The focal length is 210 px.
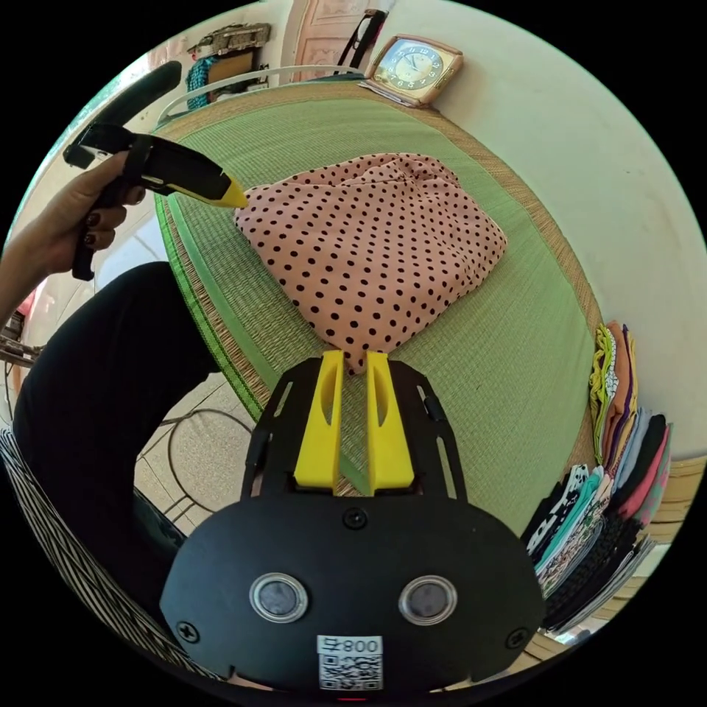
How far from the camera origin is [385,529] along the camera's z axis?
0.042m

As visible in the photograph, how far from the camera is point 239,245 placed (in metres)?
0.189

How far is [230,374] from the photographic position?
7.05 inches

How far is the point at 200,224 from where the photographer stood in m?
0.183

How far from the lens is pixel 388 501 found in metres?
0.049

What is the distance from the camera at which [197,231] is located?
183mm

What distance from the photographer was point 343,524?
4.3 centimetres
